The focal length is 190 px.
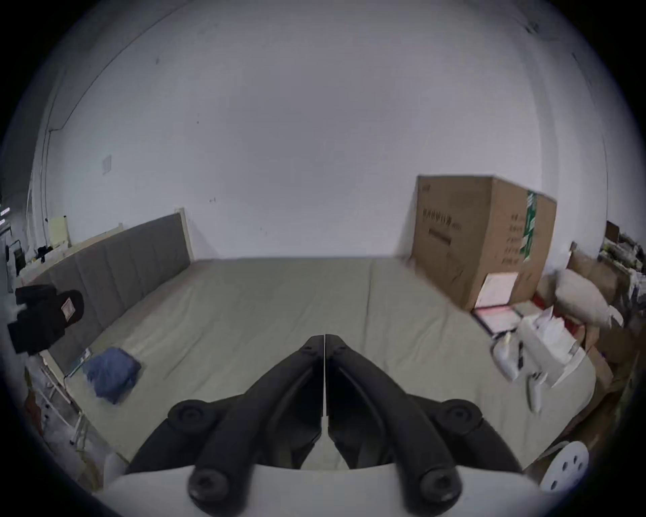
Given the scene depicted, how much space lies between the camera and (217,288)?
0.802 metres

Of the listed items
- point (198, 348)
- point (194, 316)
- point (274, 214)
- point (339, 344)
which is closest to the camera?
point (339, 344)

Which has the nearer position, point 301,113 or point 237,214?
point 301,113

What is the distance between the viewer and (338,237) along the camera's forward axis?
1.121m

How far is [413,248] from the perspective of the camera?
1.122m

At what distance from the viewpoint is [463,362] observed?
0.382 meters

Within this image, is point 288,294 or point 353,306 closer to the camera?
point 353,306

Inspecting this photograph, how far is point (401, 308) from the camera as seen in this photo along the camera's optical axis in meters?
0.642

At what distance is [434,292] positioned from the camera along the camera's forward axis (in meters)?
0.725

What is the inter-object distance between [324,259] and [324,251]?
6.0 cm

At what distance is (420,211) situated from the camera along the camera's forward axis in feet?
3.270

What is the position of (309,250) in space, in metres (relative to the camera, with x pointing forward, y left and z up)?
(1.155, 0.080, 0.053)

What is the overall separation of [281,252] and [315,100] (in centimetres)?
92.8

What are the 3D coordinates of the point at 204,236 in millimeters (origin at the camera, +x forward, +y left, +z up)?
(1140, 804, 151)

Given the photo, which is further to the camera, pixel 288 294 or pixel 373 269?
pixel 373 269

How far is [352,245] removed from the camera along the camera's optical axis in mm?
1136

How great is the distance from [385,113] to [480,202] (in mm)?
734

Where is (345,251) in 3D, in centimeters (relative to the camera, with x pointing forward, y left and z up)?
(115.2, -13.6, 4.2)

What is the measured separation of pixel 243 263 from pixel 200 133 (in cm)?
90.5

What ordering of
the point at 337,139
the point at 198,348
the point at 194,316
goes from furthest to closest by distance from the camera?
the point at 337,139
the point at 194,316
the point at 198,348

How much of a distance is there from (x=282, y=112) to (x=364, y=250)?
949 millimetres

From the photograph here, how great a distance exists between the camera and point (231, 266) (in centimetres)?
105.5

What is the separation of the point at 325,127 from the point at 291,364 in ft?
3.655
